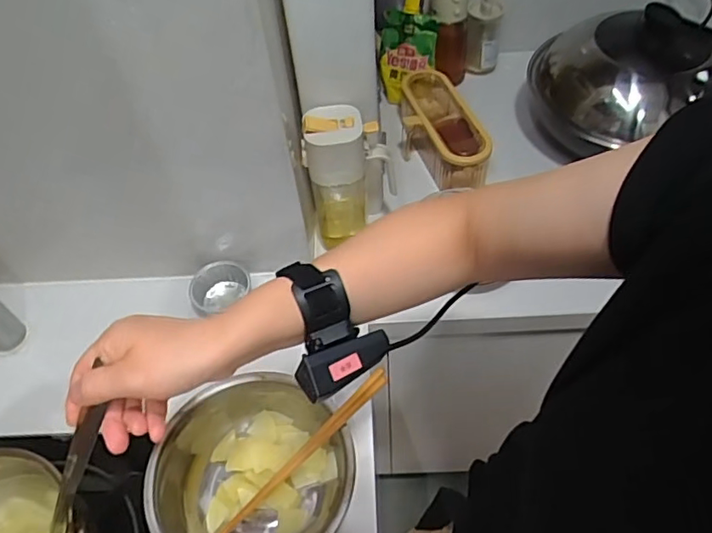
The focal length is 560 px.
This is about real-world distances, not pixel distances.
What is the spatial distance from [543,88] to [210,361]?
26.84 inches

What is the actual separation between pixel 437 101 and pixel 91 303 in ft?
2.001

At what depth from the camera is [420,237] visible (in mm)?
402

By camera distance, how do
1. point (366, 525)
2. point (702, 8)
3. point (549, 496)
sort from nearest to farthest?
1. point (549, 496)
2. point (366, 525)
3. point (702, 8)

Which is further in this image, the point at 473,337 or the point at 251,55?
the point at 473,337

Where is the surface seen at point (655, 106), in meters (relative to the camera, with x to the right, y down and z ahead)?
(0.406, -0.217, 0.754)

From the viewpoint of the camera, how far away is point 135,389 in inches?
14.19

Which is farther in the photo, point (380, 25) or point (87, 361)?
point (380, 25)

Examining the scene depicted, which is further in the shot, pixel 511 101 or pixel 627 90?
pixel 511 101

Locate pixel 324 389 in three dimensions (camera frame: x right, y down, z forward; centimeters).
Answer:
(-2.2, 8.6, 39.1)

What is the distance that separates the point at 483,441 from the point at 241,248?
657mm

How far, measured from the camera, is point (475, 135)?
2.668 feet

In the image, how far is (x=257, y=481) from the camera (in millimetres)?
581

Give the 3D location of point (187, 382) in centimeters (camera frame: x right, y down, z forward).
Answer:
(-11.1, 7.7, 36.7)

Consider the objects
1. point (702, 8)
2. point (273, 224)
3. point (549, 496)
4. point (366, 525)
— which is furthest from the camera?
point (702, 8)

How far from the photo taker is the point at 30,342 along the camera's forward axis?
73.9 centimetres

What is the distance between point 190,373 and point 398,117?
723 millimetres

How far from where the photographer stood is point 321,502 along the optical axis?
23.82 inches

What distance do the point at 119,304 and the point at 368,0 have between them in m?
0.510

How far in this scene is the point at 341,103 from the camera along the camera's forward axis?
2.265 ft

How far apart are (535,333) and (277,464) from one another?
38.4 centimetres

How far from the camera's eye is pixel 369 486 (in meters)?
0.614

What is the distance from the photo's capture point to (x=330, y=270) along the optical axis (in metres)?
0.398
